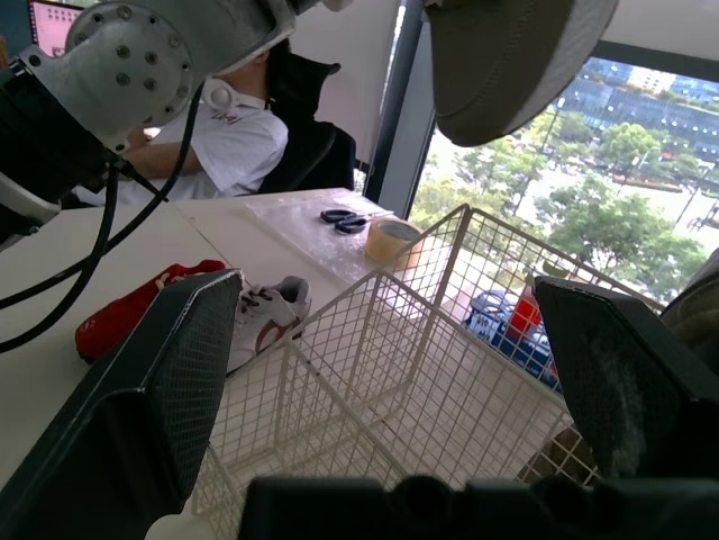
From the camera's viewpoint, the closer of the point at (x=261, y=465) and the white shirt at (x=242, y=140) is the point at (x=261, y=465).
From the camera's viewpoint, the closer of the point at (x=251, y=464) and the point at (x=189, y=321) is the point at (x=189, y=321).
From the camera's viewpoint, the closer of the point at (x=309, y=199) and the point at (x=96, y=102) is the point at (x=96, y=102).
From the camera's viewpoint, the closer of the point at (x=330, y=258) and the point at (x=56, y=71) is the point at (x=56, y=71).
